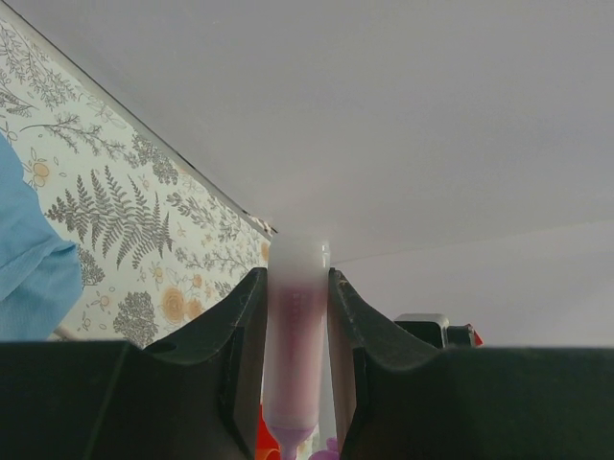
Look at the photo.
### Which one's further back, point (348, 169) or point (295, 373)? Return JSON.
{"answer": "point (348, 169)"}

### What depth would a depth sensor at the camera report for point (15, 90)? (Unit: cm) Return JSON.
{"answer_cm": 29.3}

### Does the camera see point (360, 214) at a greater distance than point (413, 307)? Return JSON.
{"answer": false}

